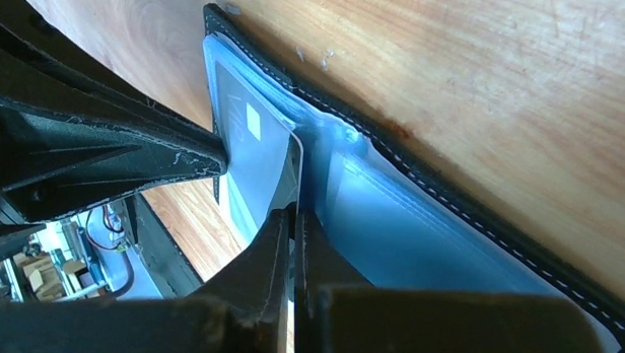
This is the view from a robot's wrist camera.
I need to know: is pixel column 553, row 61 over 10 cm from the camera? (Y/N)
N
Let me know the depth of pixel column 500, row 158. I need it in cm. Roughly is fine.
9 cm
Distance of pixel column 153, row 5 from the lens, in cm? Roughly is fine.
20 cm
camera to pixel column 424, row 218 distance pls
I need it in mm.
102 mm
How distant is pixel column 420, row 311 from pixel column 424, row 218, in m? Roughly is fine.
0.07 m
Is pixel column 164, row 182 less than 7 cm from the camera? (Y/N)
N
